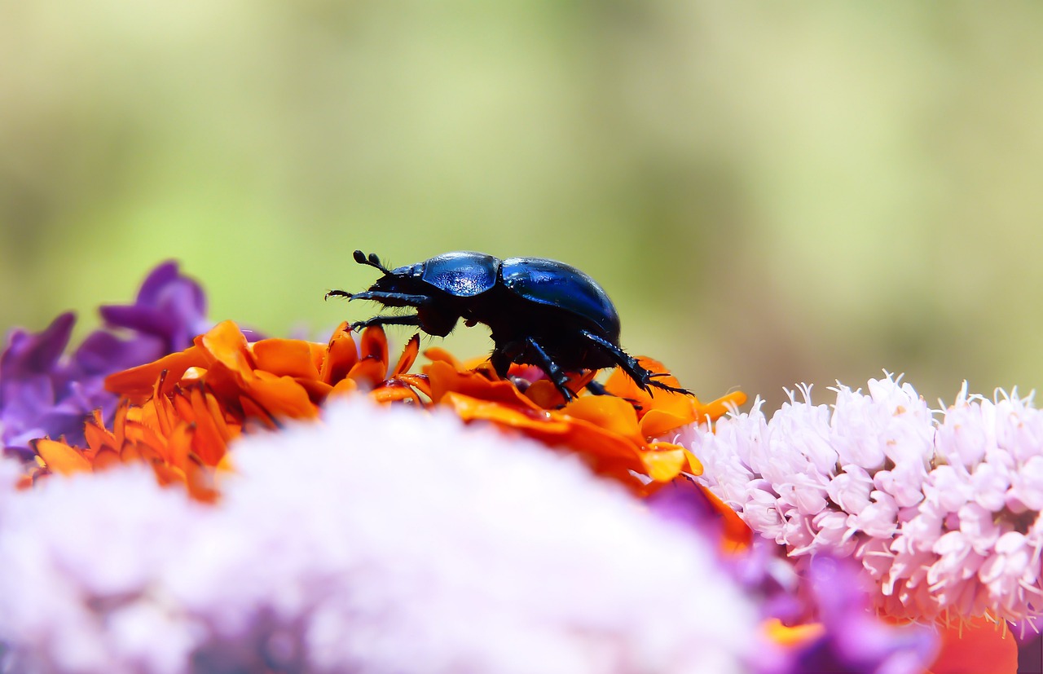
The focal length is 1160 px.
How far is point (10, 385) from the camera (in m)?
0.10
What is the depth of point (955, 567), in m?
0.07
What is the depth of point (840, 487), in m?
0.07
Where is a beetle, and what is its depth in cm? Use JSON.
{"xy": [510, 313], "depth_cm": 8.8}
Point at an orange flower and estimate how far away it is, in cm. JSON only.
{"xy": [312, 373], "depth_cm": 7.6}
